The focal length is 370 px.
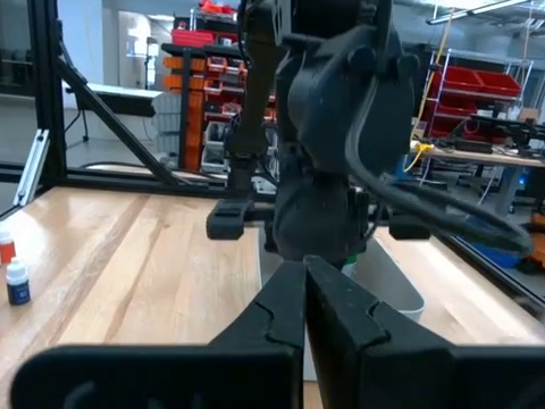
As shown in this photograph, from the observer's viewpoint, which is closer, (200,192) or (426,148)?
(200,192)

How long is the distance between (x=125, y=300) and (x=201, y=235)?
7.64 inches

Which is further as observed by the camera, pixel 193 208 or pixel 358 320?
pixel 193 208

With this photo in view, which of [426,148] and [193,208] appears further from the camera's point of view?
[426,148]

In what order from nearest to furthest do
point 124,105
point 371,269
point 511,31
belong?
point 371,269
point 124,105
point 511,31

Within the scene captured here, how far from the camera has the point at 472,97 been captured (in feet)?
12.030

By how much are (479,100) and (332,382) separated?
4.286 meters

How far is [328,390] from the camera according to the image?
0.259ft

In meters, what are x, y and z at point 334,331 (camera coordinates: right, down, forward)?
(0.012, 0.025, 0.073)

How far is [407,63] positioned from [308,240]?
122 millimetres

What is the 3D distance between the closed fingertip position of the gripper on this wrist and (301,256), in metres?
0.142

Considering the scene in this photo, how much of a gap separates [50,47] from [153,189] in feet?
0.972

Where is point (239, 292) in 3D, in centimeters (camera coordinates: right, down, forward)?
(-4.0, 10.4, 43.4)

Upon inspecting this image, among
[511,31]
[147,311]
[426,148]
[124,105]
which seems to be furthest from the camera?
[511,31]

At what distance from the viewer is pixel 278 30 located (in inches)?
9.76

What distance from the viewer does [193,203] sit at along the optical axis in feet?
2.292

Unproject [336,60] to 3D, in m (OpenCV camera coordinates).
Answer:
(0.033, -0.075, 0.192)

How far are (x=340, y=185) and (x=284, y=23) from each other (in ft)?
0.368

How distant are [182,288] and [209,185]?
1.170 ft

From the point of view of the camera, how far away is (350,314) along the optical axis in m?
0.069

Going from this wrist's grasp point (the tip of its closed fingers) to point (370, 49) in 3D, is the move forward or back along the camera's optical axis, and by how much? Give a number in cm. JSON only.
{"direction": "forward", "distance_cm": 8.1}

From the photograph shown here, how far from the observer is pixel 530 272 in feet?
8.478

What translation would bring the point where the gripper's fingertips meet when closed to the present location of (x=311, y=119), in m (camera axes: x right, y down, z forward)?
(0.012, -0.064, 0.086)

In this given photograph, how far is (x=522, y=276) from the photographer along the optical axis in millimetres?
2528

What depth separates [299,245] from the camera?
249 mm

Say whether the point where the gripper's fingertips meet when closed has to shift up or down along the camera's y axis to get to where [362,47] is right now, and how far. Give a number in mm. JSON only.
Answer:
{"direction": "up", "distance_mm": 101}

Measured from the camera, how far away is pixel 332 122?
7.71 inches
